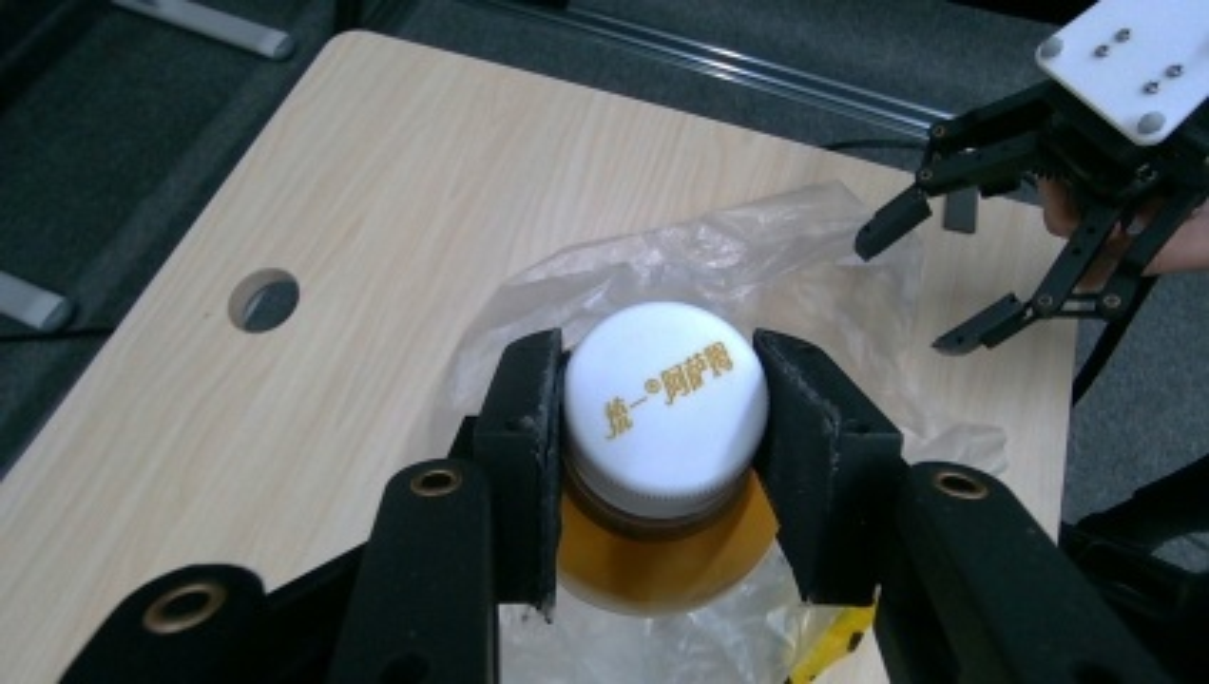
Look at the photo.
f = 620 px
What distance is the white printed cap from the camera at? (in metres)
0.092
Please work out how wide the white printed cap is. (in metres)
0.030
